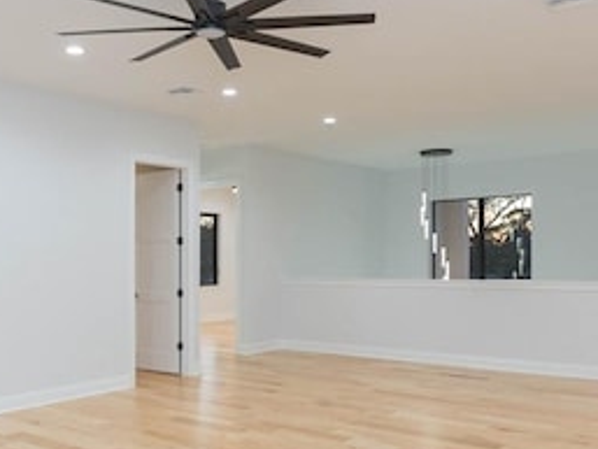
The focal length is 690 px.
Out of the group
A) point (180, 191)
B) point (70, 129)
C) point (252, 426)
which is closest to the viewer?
point (252, 426)

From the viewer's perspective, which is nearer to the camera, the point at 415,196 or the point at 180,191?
the point at 180,191

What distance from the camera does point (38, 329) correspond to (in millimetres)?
5713

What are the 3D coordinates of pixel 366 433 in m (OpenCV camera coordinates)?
(0.47, 1.53, 4.96)

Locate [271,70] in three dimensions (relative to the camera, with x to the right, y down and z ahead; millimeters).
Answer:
(-253, -1219, 5628)

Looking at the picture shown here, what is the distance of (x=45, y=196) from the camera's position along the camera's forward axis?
5.86 metres

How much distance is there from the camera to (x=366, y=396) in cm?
632

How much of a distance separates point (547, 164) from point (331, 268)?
354cm

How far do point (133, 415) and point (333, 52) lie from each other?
322cm

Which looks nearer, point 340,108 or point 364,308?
point 340,108

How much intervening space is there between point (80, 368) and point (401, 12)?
4.05m

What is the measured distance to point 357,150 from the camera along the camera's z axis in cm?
985

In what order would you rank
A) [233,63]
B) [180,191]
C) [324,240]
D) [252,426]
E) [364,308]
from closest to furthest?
[233,63] → [252,426] → [180,191] → [364,308] → [324,240]

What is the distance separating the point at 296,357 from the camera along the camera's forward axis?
879cm

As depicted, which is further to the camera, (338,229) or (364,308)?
(338,229)

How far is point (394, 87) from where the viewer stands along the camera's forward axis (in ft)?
20.7

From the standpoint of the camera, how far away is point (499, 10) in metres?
4.46

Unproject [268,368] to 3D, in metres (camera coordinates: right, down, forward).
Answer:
(-0.38, 1.68, 7.83)

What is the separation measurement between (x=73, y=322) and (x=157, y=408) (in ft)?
3.76

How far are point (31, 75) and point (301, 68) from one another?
2.18m

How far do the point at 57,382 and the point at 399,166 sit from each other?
24.4ft

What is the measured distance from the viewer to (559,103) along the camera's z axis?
23.7 feet

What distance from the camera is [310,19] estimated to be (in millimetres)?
3295
